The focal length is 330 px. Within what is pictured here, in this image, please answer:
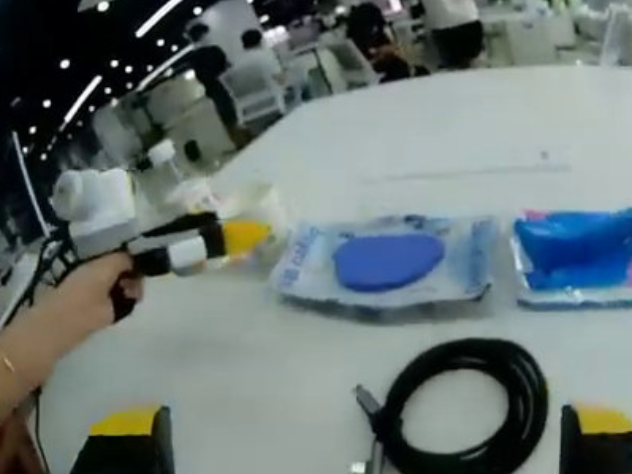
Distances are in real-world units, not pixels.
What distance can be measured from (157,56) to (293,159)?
503.5 centimetres

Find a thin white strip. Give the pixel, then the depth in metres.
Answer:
(468, 172), 0.379 metres

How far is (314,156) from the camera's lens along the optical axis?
622mm

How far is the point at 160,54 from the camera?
4195mm

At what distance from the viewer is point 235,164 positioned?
816 mm

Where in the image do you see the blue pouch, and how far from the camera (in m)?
(395, 262), 0.287 m

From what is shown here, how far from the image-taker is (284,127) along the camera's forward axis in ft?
3.001

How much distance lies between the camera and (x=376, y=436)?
0.173 m

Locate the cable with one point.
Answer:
(460, 412)

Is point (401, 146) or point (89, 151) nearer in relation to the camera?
point (401, 146)

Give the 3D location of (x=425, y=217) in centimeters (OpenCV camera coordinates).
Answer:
(11.0, -2.0, 32.8)

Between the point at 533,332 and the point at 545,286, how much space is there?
4.0 cm

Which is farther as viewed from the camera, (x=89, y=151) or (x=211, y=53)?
(x=89, y=151)

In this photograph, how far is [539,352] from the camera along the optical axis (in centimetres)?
17.6

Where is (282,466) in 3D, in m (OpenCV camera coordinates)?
(-0.028, 0.154, 0.189)

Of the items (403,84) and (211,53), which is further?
(211,53)

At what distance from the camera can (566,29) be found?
5.834 feet

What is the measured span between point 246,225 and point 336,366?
0.143m

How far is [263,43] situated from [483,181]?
293.8cm

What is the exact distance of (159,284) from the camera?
1.575ft
